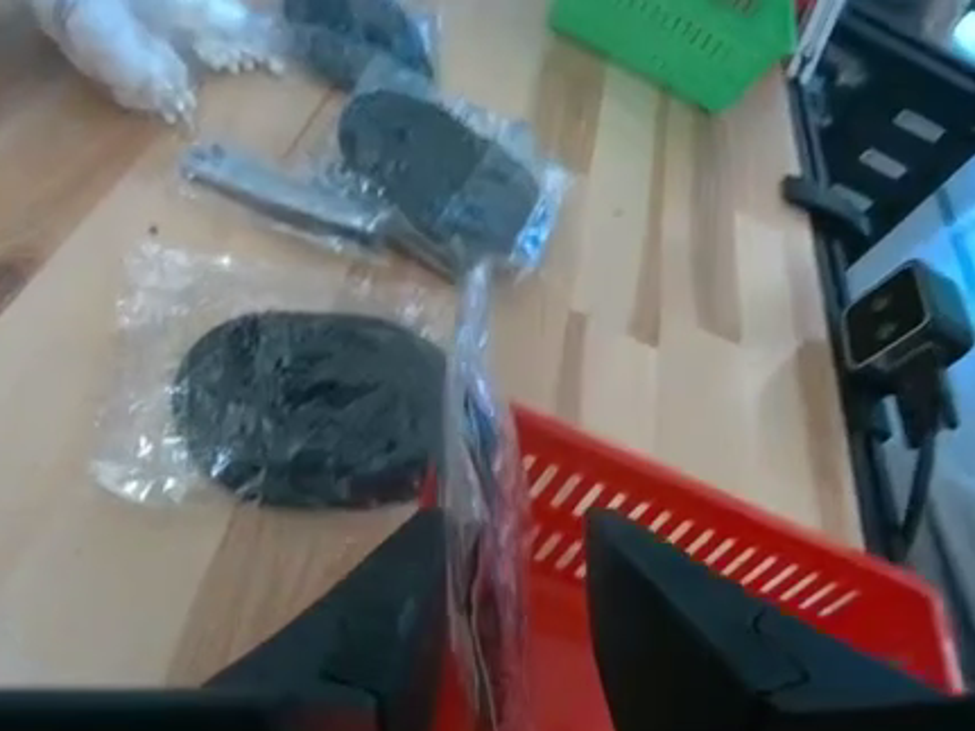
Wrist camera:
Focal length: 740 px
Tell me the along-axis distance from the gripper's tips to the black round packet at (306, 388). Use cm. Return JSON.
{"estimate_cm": 13.0}

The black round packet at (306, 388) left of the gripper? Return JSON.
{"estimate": true}

